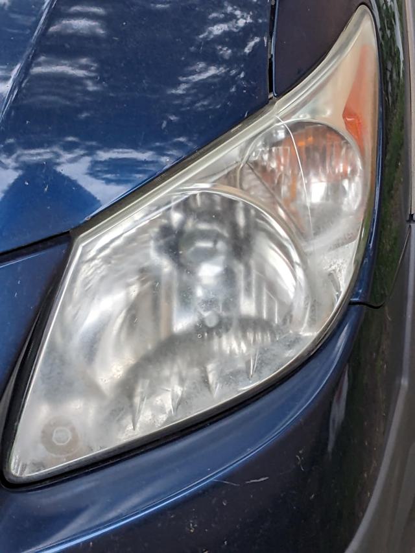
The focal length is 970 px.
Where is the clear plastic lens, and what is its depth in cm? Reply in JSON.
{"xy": [209, 273], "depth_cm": 89.1}
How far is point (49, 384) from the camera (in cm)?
87.0
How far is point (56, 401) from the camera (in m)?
0.87
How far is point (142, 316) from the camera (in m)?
0.89
